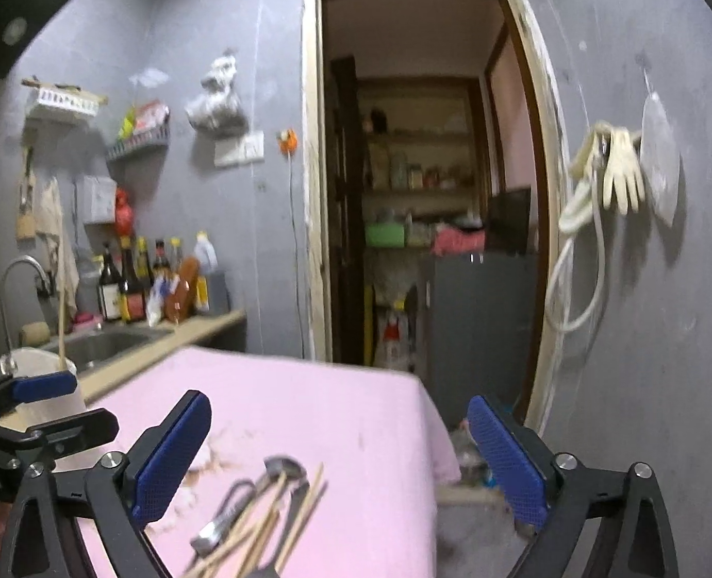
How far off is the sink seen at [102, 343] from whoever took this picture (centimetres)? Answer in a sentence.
The estimated depth of the sink seen at [102, 343] from the camera is 70.3 cm.
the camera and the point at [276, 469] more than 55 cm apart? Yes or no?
No
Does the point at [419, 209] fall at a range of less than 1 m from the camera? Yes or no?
No
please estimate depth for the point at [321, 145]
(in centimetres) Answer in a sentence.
Looking through the camera, the point at [321, 145] is about 82.1 cm away.
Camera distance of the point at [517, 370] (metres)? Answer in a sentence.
Looking through the camera, the point at [517, 370] is about 1.156 m away.
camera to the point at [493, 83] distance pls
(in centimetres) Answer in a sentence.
In this image, the depth of the point at [493, 83] is roughly 149.8 cm.
